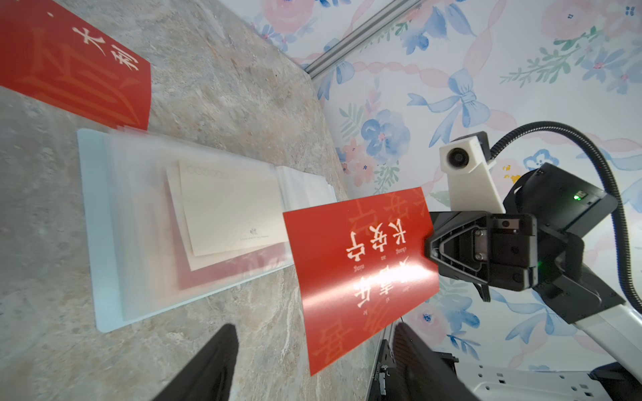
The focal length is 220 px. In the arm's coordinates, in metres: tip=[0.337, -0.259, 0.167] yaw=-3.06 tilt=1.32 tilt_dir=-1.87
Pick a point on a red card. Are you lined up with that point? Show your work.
Red card: pixel (366, 273)
Spot straight below the gripper: (144, 355)
Offset right in the picture: about 0.058 m
Offset up in the picture: about 0.041 m
Picture right, in the arm's axes = (cos(yaw), sin(yaw)) = (cos(-3.06), sin(-3.06)) = (-0.997, -0.082)
Picture up, in the arm's axes = (-sin(yaw), cos(yaw)) = (0.082, -0.997)
Move = offset right * picture right + offset up * picture up = 0.058 * (-0.997, -0.082) + 0.041 * (0.082, -0.997) = (-0.054, -0.046) m
Goal = tip + move = (0.337, -0.259) + (-0.054, -0.046) = (0.283, -0.305) m
Length of the move = sqrt((-0.054)^2 + (-0.046)^2) = 0.071 m
Lined up (within 0.02 m)? 0.071 >= 0.02, so no
